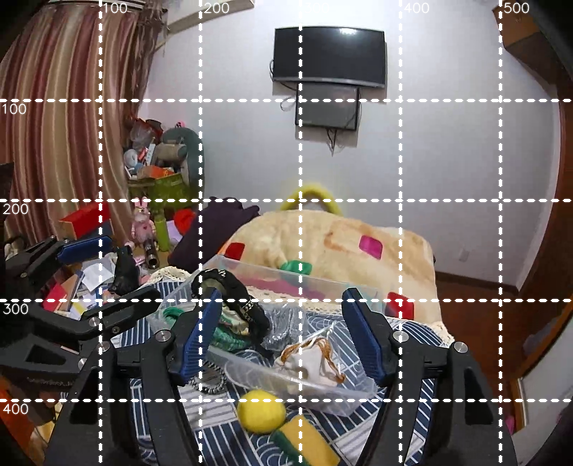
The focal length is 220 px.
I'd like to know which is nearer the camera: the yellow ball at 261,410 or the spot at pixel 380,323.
The spot at pixel 380,323.
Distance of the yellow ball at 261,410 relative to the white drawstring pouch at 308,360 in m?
0.068 metres.
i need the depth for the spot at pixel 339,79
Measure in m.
1.075 metres.
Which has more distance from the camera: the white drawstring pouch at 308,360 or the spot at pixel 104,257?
The spot at pixel 104,257.
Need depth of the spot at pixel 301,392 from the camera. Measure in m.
0.171 metres.
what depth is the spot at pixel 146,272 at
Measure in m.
0.803 metres.
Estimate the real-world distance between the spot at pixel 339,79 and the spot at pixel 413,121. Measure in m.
0.540 metres.
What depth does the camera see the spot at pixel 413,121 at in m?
1.086 metres.
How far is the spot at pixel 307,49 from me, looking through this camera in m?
1.032 metres.
